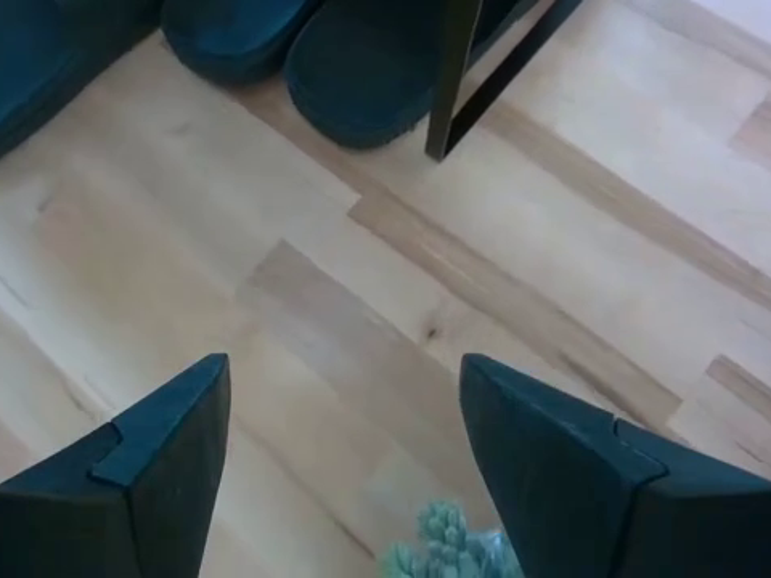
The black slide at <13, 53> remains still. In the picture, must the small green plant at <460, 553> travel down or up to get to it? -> up
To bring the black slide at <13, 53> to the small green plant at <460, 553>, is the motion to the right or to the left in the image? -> right
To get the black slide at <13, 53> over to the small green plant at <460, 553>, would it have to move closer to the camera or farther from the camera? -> closer
